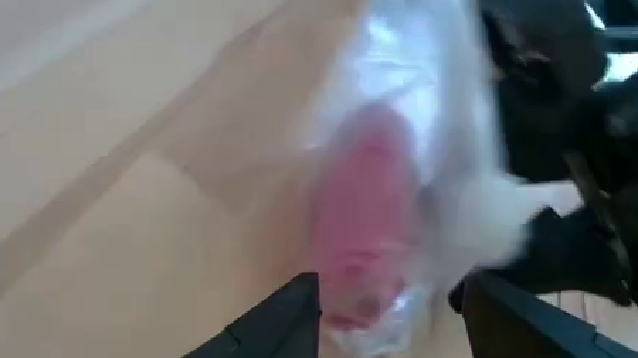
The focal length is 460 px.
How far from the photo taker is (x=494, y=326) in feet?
0.268

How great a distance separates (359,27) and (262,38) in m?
0.102

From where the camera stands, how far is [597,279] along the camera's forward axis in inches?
8.07

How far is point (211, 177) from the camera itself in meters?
0.184

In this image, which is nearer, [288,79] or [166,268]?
[166,268]

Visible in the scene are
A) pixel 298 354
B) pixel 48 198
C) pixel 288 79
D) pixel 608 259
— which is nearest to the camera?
pixel 298 354

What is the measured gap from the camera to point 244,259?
0.174 metres

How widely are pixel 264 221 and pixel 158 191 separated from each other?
4.4 centimetres

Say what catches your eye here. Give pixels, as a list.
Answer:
- clear wrapper [450, 120]
- bandage [356, 228]

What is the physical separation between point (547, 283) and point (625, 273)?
1.37 inches

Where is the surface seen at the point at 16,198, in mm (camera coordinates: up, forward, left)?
(-6, 137, 89)

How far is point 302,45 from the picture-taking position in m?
0.272

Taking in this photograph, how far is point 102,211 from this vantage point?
0.493 ft

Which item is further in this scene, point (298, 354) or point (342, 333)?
point (342, 333)

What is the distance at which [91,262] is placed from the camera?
0.460ft

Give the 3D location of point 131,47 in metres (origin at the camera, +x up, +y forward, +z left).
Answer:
(0.053, 0.192, 0.076)

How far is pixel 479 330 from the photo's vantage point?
0.288 ft

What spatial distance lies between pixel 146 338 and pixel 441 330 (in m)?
0.146
